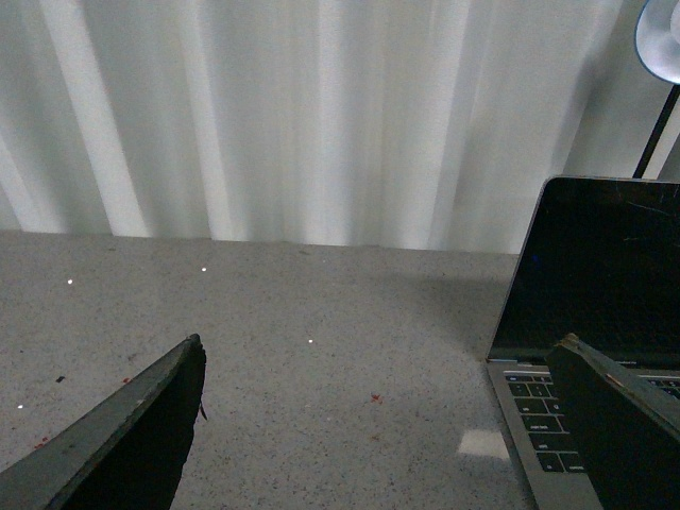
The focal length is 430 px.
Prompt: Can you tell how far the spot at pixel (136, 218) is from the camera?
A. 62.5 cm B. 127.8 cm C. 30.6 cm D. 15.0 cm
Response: A

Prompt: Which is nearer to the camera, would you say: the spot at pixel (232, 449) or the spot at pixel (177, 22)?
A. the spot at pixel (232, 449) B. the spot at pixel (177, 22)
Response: A

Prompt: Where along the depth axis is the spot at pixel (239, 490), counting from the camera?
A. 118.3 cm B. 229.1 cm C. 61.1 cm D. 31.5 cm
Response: D

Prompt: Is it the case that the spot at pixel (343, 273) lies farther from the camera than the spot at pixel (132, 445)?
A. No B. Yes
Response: B

